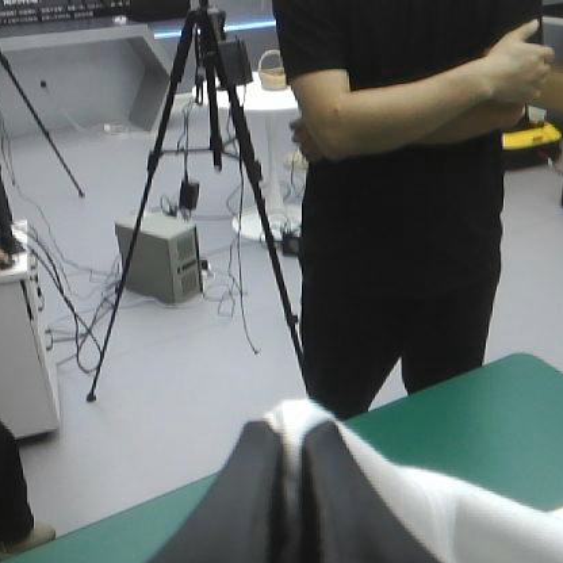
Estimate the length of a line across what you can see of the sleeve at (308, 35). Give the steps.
Real size ≈ 9.8 cm
Endpoints: (279, 41), (343, 30)
Size in the image = √((343 - 279)² + (41 - 30)²) = 65 px
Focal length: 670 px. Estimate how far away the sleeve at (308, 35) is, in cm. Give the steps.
Depth = focal length · real size / size in the image = 670 · 9.8 / 65 = 101.0 cm
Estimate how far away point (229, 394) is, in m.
2.547
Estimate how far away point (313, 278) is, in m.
1.265
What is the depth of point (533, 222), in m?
3.874
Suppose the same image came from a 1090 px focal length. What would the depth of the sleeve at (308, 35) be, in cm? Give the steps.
Depth = focal length · real size / size in the image = 1090 · 9.8 / 65 = 164.3 cm
